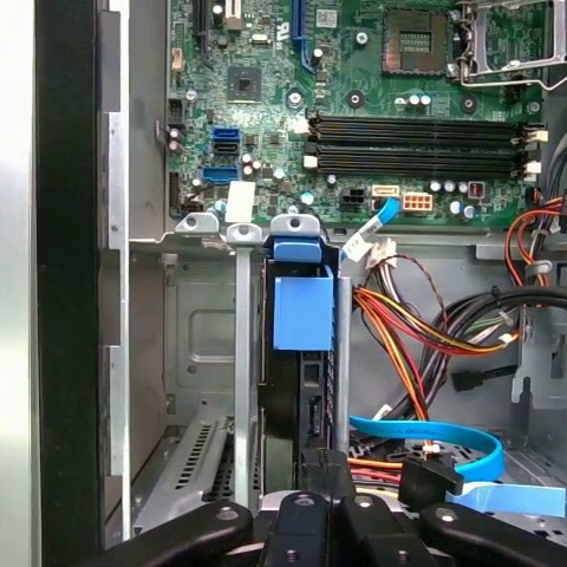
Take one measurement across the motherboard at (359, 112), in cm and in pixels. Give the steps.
Actual span: about 24.5 cm
Edges: (167, 109), (540, 115)
Span in the image = sqrt((540 - 167)^2 + (115 - 109)^2) = 373 px
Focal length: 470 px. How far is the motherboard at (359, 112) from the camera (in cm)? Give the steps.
Depth = focal length * actual span / span in the image = 470 * 24.5 / 373 = 30.9 cm
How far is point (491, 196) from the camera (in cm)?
31.2
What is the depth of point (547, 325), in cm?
27.4
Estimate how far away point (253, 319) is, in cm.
17.6
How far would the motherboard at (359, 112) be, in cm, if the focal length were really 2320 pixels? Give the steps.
Depth = focal length * actual span / span in the image = 2320 * 24.5 / 373 = 152.4 cm
